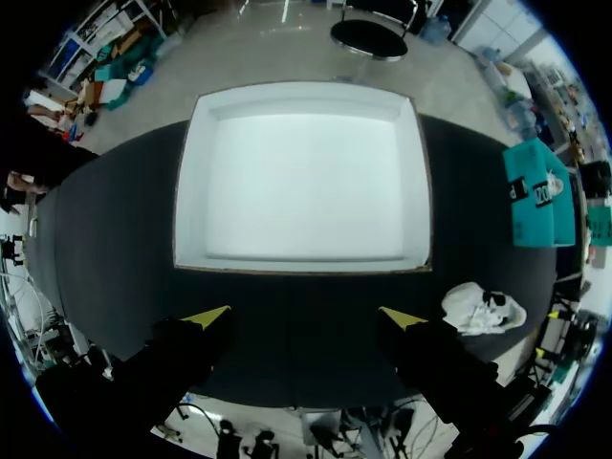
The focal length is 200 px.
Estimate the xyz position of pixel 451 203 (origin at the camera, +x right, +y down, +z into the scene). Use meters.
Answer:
(0.313, -0.068, 0.351)

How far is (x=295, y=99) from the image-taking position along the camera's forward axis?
30.5 centimetres

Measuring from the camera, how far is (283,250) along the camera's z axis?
0.352 metres

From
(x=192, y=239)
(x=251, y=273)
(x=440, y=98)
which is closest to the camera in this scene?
(x=251, y=273)

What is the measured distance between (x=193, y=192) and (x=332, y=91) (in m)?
0.288

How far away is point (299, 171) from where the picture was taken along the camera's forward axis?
0.353m

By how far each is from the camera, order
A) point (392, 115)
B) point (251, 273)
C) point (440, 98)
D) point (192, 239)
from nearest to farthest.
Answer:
point (251, 273) → point (192, 239) → point (392, 115) → point (440, 98)

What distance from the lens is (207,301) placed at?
35.2 cm

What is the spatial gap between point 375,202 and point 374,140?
0.418 feet

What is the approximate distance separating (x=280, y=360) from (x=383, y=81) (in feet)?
2.392

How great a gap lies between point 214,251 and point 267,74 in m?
0.470

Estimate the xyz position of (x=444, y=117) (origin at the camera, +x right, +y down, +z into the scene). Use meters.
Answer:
(0.359, -0.307, 0.370)

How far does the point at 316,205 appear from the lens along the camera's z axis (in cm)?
35.2

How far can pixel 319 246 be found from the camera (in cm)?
35.1

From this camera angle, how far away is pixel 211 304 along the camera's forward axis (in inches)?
13.89

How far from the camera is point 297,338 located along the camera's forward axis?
0.351 meters

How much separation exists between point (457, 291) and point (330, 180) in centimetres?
34.7

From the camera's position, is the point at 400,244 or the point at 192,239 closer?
the point at 192,239

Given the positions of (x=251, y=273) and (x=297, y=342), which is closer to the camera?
(x=251, y=273)

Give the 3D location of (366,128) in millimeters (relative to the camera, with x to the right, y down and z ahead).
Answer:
(120, -212, 352)

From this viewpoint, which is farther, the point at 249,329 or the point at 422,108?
the point at 422,108

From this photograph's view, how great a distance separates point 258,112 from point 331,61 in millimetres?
250

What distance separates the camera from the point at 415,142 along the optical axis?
27.0 cm
